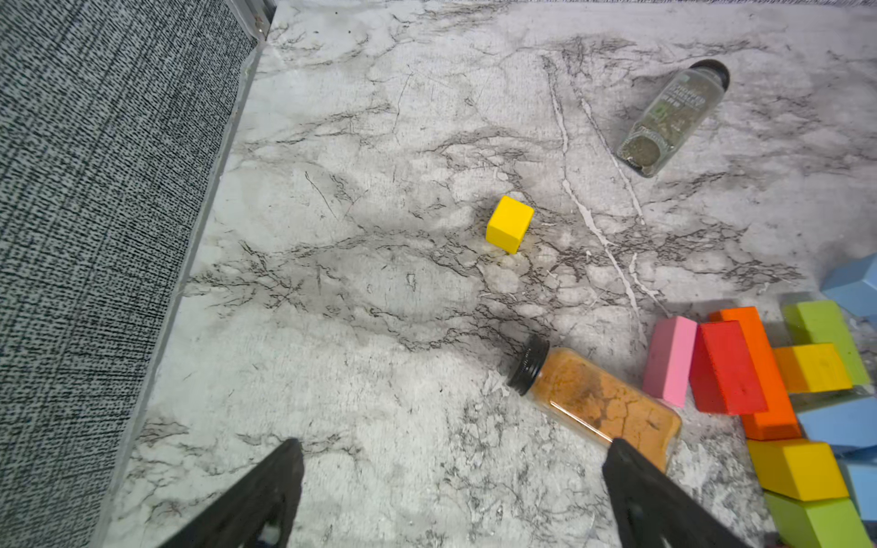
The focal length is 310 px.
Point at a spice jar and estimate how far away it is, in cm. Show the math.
Location: (577, 392)
Endpoints: (579, 433), (614, 377)
Apparent size = √((614 - 579)² + (433 - 377)²) = 66 px
Real size ≈ 4.1 cm
Depth = focal length · real size / apparent size = 310 · 4.1 / 66 = 19.3 cm
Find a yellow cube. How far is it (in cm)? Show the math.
Location: (513, 215)
Endpoints: (491, 216), (525, 232)
Apparent size = √((525 - 491)² + (232 - 216)²) = 38 px
Real size ≈ 2.9 cm
Depth = focal length · real size / apparent size = 310 · 2.9 / 38 = 23.7 cm
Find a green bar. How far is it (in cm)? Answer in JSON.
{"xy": [811, 318], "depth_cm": 23.2}
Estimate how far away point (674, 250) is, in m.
0.267
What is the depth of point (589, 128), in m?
0.308
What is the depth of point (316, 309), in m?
0.263
